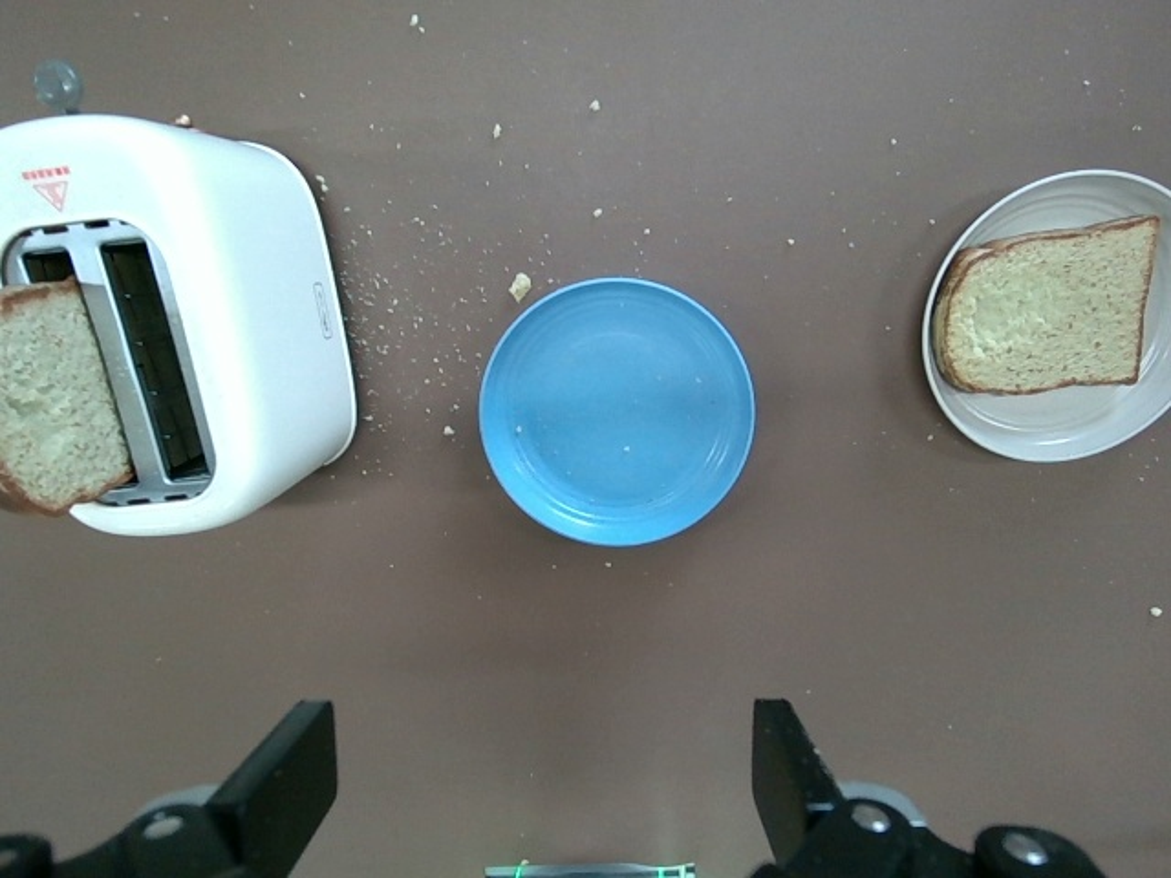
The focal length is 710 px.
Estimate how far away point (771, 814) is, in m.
0.131
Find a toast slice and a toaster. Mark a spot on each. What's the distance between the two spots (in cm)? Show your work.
Toast slice: at (1038, 311), depth: about 48.1 cm
Toaster: at (189, 236), depth: about 35.5 cm
Gap in the image plane: about 50.9 cm
Depth gap = 48.1 - 35.5 = 12.6 cm
Total distance = sqrt(gap in the image plane^2 + depth gap^2) = sqrt(50.9^2 + 12.6^2) = 52.4 cm
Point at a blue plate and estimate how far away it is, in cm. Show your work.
Position in the image: (615, 401)
Opposite edges: (521, 316), (712, 507)
Size in pixels = sqrt((712 - 521)^2 + (507 - 316)^2) = 270 px
Actual size: about 19.7 cm
Distance = focal length * actual size / size in pixels = 710 * 19.7 / 270 = 51.8 cm
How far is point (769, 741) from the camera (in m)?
0.134
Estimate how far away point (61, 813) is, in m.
0.659
